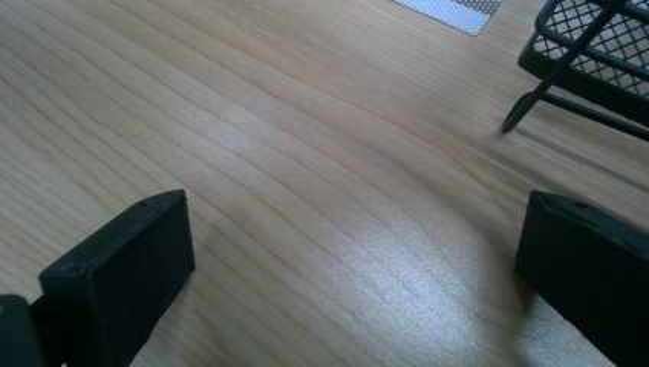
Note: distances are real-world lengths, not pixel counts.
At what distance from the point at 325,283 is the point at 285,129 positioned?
55 millimetres

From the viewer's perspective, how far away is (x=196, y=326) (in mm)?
89

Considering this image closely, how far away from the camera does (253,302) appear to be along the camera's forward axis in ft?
0.303

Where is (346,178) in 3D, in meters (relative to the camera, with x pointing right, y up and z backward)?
(0.007, 0.002, -0.109)

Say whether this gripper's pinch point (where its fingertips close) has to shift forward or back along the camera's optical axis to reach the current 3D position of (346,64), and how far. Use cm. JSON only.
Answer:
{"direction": "forward", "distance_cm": 1.8}

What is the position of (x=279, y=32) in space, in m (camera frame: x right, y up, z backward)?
(-0.019, 0.063, -0.139)

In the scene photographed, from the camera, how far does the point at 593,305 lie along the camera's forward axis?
65 mm

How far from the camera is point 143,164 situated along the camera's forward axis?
11.1 centimetres

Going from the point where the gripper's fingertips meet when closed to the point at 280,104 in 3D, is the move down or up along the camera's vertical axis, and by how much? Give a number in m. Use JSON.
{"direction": "up", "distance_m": 0.035}

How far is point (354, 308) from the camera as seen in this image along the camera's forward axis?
92 mm

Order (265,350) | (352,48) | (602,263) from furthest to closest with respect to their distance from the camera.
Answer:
(352,48) > (265,350) > (602,263)

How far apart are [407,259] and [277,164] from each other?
0.051 m

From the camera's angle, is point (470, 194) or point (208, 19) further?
point (208, 19)

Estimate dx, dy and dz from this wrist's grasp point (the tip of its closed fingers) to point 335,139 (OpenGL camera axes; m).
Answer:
(-0.005, 0.022, -0.003)

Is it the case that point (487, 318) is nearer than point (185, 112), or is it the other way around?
point (487, 318)

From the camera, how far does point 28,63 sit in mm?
131

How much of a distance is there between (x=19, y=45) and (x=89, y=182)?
80 millimetres

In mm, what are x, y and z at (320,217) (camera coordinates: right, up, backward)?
(-1, -11, -103)

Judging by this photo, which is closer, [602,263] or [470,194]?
[602,263]

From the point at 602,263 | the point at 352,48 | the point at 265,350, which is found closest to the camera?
the point at 602,263

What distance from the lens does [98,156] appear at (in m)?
0.112

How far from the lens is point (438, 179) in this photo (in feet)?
0.355

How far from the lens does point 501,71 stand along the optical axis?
0.422 ft

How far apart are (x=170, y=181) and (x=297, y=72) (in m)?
0.062

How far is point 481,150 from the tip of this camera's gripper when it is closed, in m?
0.048

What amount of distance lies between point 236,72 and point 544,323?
5.12 inches

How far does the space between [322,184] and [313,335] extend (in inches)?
1.76
